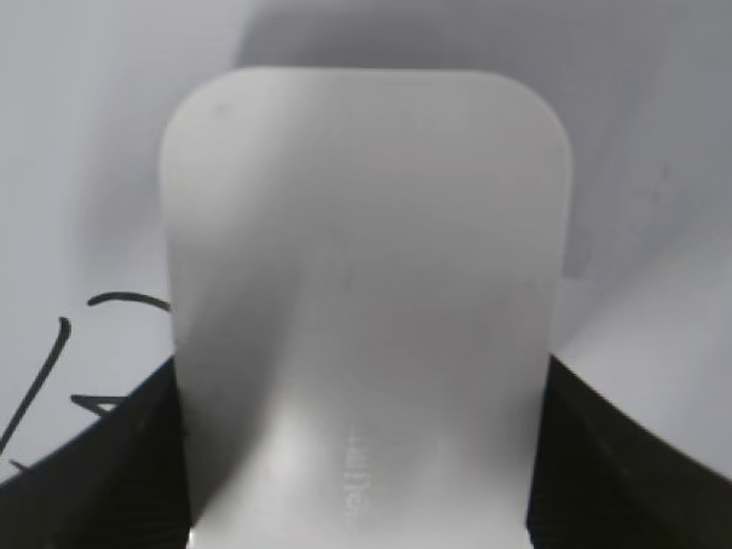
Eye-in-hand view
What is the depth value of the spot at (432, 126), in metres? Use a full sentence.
From the viewpoint of this photo, the spot at (432, 126) is 0.09m away.
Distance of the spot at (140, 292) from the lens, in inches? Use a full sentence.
The spot at (140, 292) is at a depth of 6in.
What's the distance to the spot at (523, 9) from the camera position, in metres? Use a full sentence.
From the lens, the spot at (523, 9) is about 0.13m away.
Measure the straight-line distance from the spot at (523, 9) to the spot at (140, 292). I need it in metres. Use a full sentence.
The vector from the spot at (523, 9) to the spot at (140, 292) has a length of 0.12m.
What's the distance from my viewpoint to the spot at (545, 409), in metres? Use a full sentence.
The range from the camera to the spot at (545, 409) is 0.10m.
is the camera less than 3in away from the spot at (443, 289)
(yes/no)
No.
